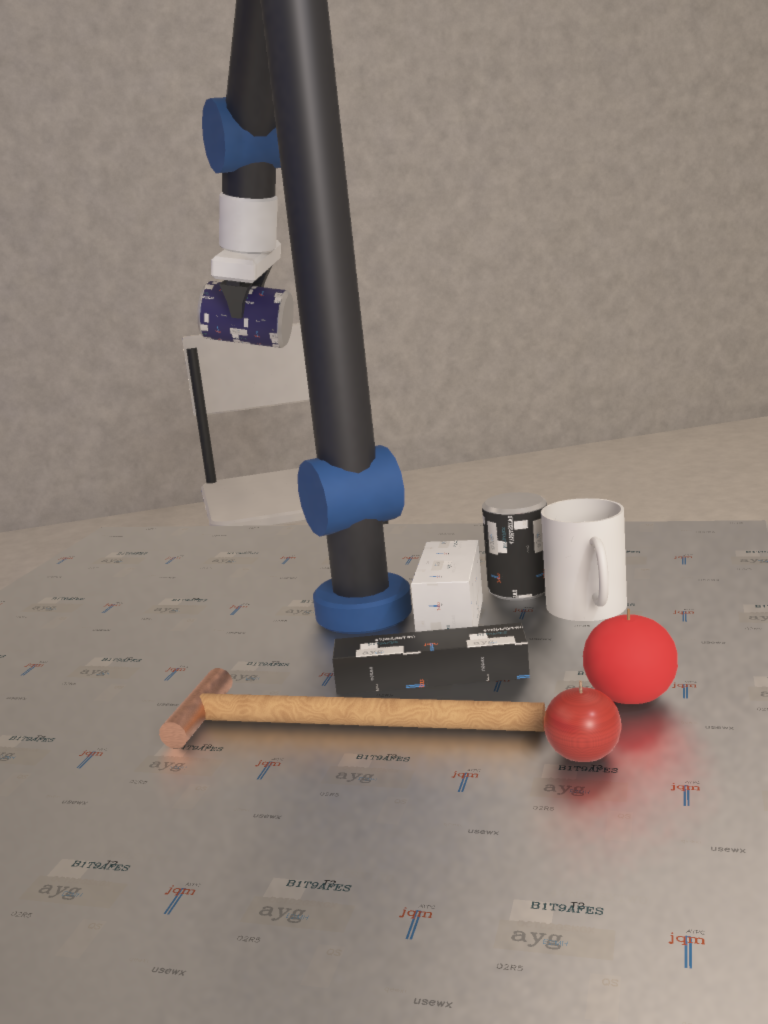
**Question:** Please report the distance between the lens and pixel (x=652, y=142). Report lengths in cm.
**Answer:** 439 cm

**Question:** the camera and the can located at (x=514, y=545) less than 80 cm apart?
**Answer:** no

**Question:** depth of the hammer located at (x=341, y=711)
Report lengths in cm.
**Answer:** 94 cm

